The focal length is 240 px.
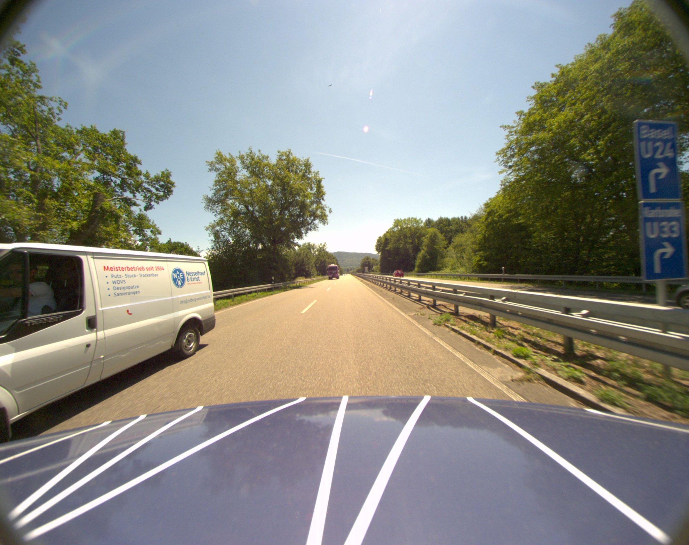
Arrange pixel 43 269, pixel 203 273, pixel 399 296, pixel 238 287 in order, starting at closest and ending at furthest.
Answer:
pixel 43 269 < pixel 203 273 < pixel 399 296 < pixel 238 287

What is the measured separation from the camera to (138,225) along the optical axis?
22.9 meters

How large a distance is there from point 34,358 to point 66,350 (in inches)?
10.3

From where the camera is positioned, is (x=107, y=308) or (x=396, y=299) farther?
(x=396, y=299)

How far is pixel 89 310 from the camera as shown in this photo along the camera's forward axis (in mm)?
2984

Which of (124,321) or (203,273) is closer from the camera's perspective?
(124,321)

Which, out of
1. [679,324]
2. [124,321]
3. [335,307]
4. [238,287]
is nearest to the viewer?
[124,321]

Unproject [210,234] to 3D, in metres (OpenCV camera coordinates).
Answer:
(-17.47, -5.32, 31.25)

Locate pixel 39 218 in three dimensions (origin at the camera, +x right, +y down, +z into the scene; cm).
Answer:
(-1545, -287, 1219)

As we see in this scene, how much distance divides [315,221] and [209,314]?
27.2m

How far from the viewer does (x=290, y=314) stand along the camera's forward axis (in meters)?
10.1

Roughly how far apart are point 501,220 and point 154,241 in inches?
1417

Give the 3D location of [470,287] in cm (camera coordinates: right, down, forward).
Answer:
(1007, 98, 1956)

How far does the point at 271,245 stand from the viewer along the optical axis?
31046mm

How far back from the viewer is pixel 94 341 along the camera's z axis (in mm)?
2901

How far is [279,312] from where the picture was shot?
10466 millimetres

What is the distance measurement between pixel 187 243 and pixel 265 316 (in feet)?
183

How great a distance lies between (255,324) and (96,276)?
17.7 feet

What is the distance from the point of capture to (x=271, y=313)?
33.7 ft

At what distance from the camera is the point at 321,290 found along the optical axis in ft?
74.0

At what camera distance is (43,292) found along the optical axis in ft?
9.07

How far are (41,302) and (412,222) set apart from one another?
70549mm

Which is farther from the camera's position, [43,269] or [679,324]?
[679,324]
